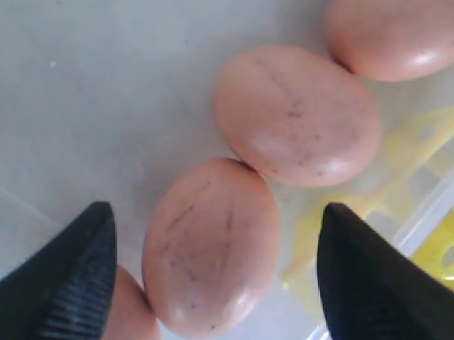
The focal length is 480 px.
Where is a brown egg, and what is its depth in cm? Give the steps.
Location: (212, 237)
Opposite edges: (187, 336), (235, 161)
Apparent size = √((235 − 187)² + (336 − 161)²) = 181 px
Physical size ≈ 5.4 cm
Depth = focal length × physical size / apparent size = 480 × 5.4 / 181 = 14.3 cm
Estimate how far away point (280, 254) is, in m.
0.197
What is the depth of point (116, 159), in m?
0.173
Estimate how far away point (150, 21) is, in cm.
16.6
